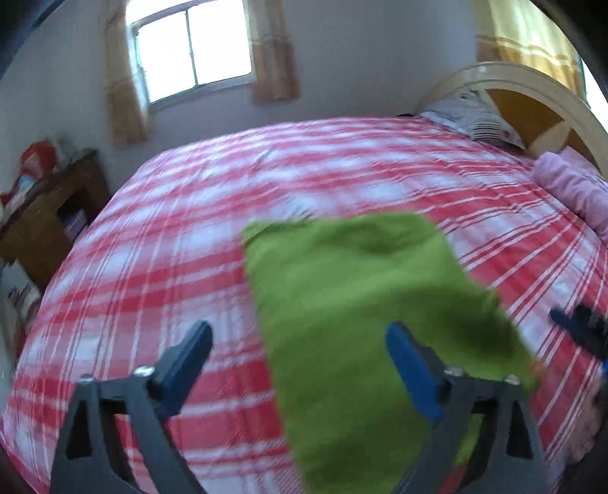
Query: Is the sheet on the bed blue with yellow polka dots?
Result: No, the sheet is red and white with a checked pattern.
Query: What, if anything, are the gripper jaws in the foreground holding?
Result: Nothing, they look empty
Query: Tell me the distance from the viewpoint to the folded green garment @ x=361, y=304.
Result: 15.9 cm
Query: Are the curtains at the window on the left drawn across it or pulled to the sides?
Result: Pulled to the sides
